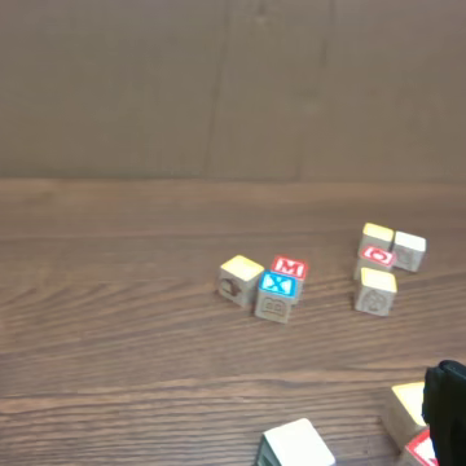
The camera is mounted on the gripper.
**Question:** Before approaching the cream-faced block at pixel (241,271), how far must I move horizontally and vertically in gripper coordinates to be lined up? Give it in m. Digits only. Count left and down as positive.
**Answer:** -0.034, 0.126

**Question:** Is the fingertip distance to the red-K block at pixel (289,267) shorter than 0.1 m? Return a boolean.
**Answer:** False

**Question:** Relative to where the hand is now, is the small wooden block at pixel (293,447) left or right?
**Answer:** right

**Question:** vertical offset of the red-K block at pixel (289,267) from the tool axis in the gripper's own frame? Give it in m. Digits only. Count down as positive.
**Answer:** 0.130

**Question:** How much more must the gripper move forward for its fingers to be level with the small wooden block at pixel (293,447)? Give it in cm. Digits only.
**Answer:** 8.8

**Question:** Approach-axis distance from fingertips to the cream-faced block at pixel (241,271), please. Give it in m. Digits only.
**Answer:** 0.258

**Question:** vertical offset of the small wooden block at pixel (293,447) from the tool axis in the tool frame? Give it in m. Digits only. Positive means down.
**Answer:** 0.139

